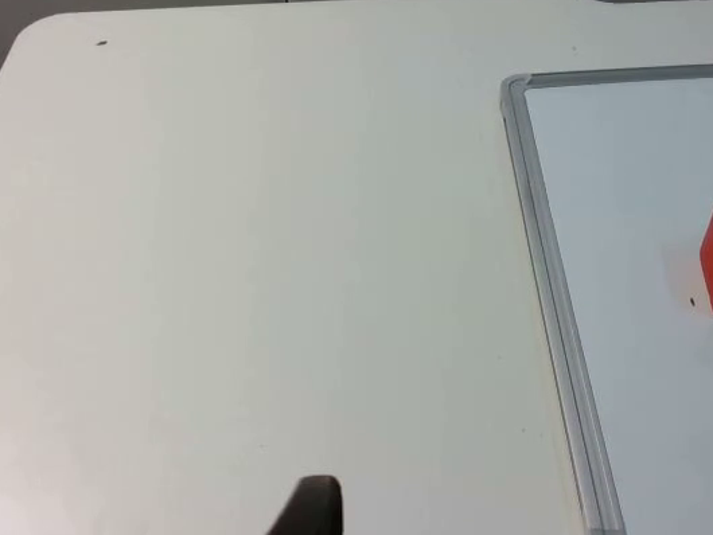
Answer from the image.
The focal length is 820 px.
Give me the range from the camera to pixel (x=330, y=276). Give it in mm.

Depth: 524 mm.

Give me the range from the camera to pixel (x=115, y=264). Give it in mm.

Depth: 544 mm.

Give me the range from the camera to pixel (x=696, y=140). Give it in mm.

Depth: 578 mm.

Give me the range from the camera to pixel (x=156, y=219). Give it in mm.

Depth: 571 mm.

Give me the range from the camera to pixel (x=319, y=256). Give it in mm.

Depth: 537 mm.

Give me the range from the camera to pixel (x=560, y=300). Give it in mm.

Depth: 491 mm.

From the camera, how far is pixel (x=69, y=296), in mm?

526 mm from the camera.

